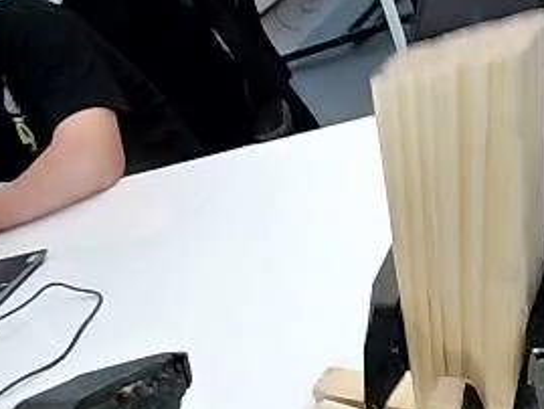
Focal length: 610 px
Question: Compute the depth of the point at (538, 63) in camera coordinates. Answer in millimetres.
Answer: 154 mm.

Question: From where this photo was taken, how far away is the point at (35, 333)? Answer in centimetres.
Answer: 69.2 cm.

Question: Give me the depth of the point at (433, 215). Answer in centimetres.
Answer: 16.4 cm.

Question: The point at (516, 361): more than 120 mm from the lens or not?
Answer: Yes.

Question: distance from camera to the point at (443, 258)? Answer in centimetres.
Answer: 16.6 cm.

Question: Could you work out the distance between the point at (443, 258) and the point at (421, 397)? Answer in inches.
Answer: 2.0 in.

